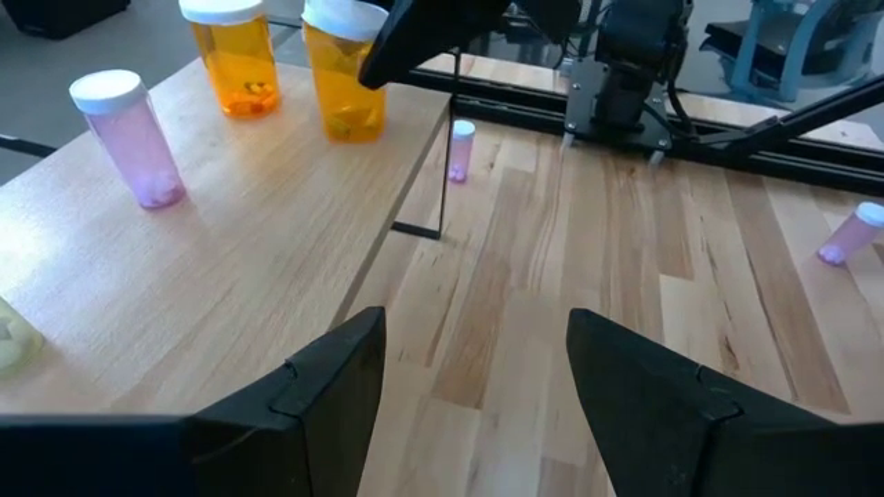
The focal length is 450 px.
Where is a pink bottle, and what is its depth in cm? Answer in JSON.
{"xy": [131, 138], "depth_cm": 19.8}
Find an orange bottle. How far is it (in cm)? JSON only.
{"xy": [238, 62], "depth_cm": 25.9}
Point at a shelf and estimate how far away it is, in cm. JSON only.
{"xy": [276, 193], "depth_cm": 23.6}
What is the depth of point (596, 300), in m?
0.39
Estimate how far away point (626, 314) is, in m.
0.38
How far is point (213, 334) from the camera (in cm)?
17.8
